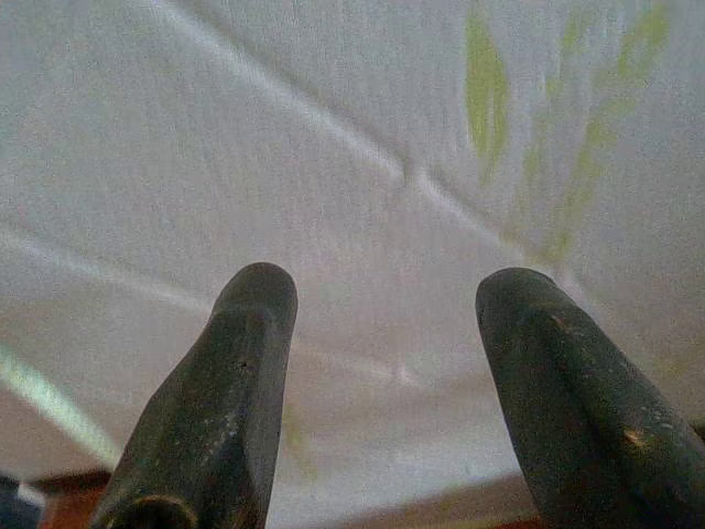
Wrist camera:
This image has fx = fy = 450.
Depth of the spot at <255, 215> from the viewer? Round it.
0.17 m
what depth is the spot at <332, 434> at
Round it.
0.33 m
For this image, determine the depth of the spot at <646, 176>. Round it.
0.18 m
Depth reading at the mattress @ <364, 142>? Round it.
0.16 m
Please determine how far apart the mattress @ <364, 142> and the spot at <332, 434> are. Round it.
0.25 m
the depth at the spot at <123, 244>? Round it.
0.18 m
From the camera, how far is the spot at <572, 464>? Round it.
0.06 m
